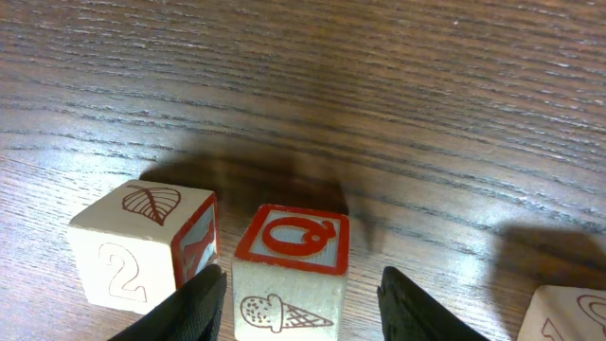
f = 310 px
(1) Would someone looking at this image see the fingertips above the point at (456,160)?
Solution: No.
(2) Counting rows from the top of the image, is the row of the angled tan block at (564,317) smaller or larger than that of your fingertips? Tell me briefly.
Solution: The row number is larger for the angled tan block at (564,317).
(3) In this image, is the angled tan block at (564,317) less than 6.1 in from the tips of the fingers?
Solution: Yes
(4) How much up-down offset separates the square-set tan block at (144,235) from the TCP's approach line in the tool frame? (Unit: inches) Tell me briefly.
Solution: Target offset 0.8 in up.
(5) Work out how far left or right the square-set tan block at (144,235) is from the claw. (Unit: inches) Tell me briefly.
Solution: 1.6 in left.
